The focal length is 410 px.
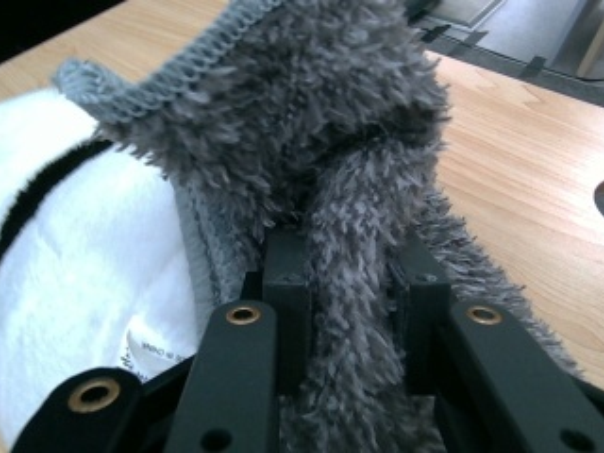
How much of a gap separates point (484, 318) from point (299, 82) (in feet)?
0.188

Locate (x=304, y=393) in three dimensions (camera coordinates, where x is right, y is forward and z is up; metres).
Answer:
(0.001, 0.077, -0.031)

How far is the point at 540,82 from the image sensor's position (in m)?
1.319

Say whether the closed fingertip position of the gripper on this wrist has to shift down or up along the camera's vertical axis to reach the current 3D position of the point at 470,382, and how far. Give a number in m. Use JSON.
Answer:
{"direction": "down", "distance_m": 0.017}

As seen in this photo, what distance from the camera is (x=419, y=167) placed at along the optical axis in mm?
88

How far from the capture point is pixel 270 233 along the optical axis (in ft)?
0.306

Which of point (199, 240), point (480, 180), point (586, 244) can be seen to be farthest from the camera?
point (480, 180)

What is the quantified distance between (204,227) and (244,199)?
16mm

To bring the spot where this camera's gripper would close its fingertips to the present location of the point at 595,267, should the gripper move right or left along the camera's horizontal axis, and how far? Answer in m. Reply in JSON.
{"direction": "right", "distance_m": 0.157}

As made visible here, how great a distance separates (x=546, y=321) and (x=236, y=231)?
0.193 metres

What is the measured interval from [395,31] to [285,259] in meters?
0.051

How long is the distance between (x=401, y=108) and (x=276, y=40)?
0.028 meters

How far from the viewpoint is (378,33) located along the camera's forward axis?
0.268 ft

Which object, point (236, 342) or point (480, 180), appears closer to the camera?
point (236, 342)

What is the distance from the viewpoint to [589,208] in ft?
0.835

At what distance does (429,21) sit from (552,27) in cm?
44.2

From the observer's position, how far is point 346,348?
0.248 ft

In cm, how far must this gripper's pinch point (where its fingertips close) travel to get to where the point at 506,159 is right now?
22.5

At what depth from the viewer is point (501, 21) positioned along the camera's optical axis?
155.7 cm

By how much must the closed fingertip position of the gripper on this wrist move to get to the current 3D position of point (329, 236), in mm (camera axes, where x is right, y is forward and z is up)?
(-4, -29, 4)

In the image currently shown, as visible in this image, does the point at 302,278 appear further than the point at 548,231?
No

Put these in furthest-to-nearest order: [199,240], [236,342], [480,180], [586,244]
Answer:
[480,180] > [586,244] > [199,240] > [236,342]

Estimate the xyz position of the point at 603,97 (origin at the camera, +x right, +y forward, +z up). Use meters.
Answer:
(0.928, 1.248, 0.399)

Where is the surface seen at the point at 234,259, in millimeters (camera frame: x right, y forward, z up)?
(-16, 97, -8)

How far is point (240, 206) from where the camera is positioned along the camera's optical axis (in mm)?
93

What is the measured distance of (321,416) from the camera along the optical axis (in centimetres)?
7.5
